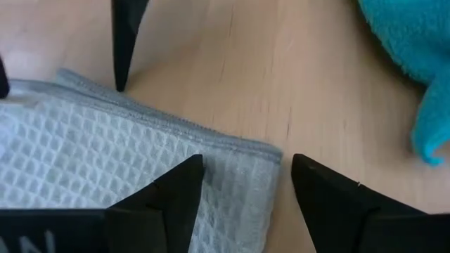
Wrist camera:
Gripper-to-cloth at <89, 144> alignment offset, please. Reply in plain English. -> Aiming the tool tip at the cloth at <89, 144> without moving forward requires 9 cm to the left and 0 cm up.
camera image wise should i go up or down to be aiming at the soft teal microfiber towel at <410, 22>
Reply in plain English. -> In my own camera frame, to point at the soft teal microfiber towel I have to go up.
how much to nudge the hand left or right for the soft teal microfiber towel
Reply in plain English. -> The left/right gap between the gripper fingers and the soft teal microfiber towel measures 8 cm to the right.
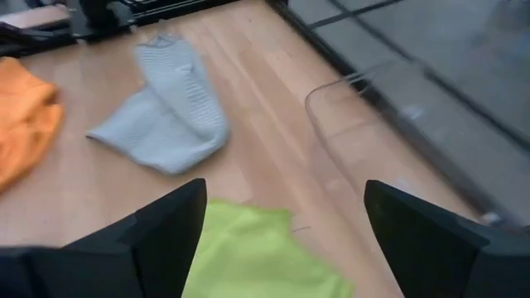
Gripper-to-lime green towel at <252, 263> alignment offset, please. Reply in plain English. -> Aiming the tool tip at the lime green towel without moving forward requires 2 cm to the left and 18 cm down.
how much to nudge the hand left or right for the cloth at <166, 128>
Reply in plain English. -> The left/right gap between the gripper fingers and the cloth at <166, 128> measures 16 cm to the left.
